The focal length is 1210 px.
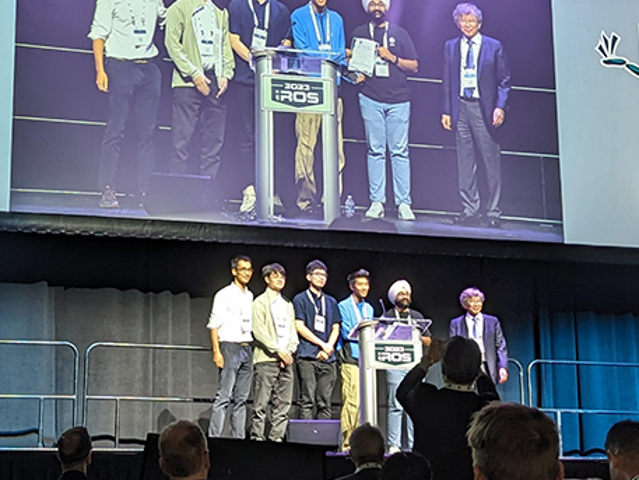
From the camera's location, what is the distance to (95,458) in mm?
7479

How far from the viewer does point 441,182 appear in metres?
8.80

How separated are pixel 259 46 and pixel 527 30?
2.11 meters

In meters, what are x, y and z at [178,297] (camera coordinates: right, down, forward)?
(-1.16, 0.47, 9.88)

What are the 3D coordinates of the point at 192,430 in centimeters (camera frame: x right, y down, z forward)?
(-39, 58, 367)

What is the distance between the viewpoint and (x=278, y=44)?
8.54 meters

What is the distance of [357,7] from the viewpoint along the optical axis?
28.9 ft

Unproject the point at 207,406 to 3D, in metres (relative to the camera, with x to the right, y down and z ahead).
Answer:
(-0.90, 1.34, 9.77)

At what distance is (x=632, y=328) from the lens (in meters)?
11.1

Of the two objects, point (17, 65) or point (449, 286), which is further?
point (449, 286)

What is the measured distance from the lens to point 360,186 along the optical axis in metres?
8.63

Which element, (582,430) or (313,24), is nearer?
(313,24)

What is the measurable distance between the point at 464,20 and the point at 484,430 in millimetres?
7330

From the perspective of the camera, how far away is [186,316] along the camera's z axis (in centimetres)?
987

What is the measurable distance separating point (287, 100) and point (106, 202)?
1.46 metres

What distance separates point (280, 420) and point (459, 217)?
1.94 meters

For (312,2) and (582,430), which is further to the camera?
(582,430)

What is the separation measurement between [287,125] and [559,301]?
3681mm

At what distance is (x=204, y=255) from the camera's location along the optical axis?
32.6 feet

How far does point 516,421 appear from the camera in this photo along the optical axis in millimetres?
1990

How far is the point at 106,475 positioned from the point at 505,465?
5.91 meters
